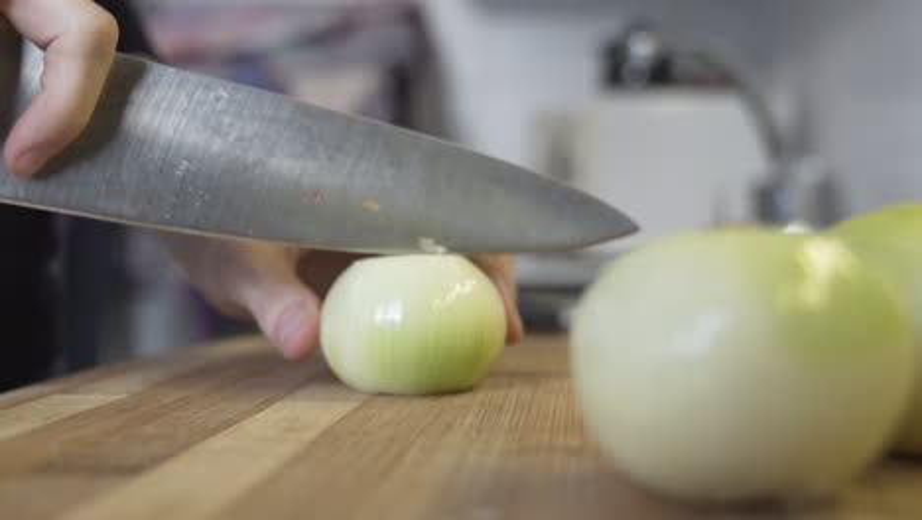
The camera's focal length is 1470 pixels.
Q: What's the actual width across the onion @ x=741, y=363?
[1] 8.3 centimeters [2] 4.8 centimeters
A: [1] 8.3 centimeters
Q: Depth of the onion @ x=741, y=363 from the viewer?
[1] 60.6 centimeters [2] 36.0 centimeters
A: [2] 36.0 centimeters
